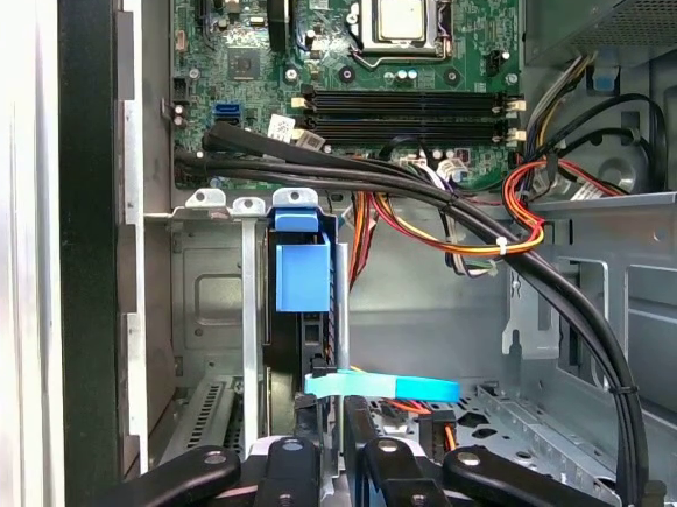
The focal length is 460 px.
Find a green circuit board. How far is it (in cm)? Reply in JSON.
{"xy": [209, 72], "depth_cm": 31.5}
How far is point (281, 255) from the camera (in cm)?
17.7
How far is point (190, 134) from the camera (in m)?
0.315
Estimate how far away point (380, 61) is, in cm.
32.1
